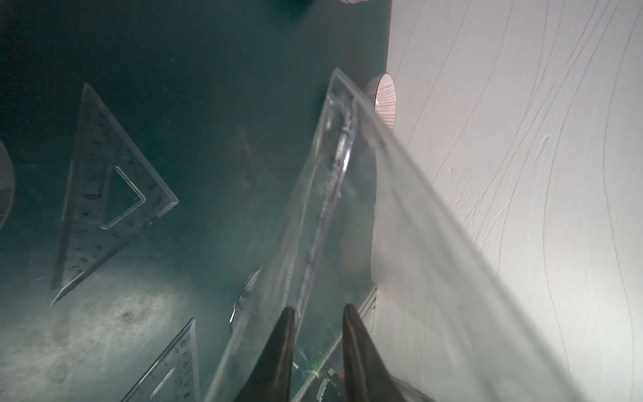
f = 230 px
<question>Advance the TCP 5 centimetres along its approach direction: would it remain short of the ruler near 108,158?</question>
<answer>yep</answer>
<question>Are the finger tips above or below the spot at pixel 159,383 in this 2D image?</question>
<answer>above</answer>
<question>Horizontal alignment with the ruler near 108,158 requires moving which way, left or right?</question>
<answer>left</answer>
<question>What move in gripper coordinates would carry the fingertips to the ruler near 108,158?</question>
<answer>left 12.8 centimetres, up 4.4 centimetres and forward 7.0 centimetres</answer>
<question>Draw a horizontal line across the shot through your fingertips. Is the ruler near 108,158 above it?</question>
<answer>yep</answer>
